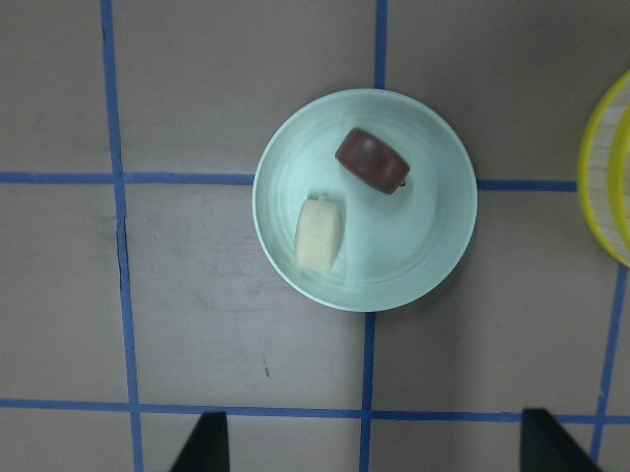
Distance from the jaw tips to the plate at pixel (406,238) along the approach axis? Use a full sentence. Measured along the approach axis, the fingertips are short of the plate at pixel (406,238) by 257 millimetres.
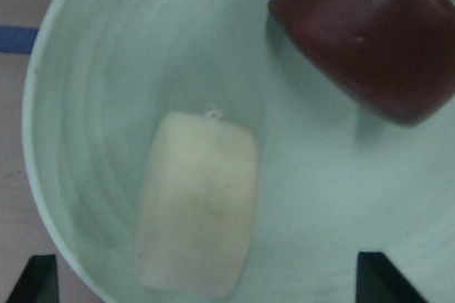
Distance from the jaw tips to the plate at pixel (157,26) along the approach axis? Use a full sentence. Measured along the approach axis, the fingertips are short of the plate at pixel (157,26) by 17 millimetres.
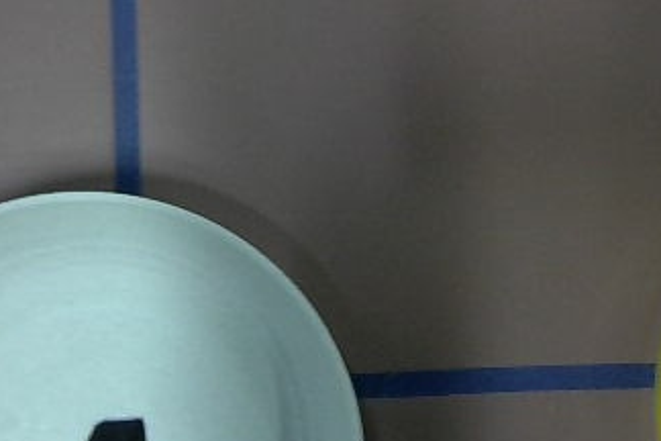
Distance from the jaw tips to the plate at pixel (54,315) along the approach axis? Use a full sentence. Measured along the approach axis, the fingertips are short of the plate at pixel (54,315) by 201 millimetres.
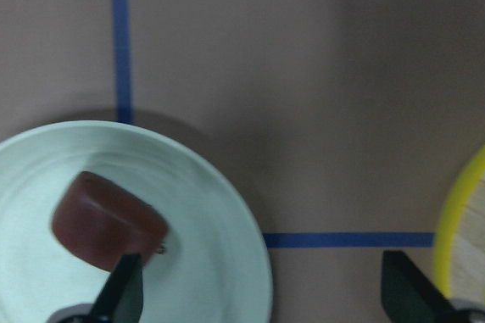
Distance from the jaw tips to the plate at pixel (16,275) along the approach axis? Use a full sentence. Measured along the approach axis, the fingertips are short of the plate at pixel (16,275) by 85 millimetres.
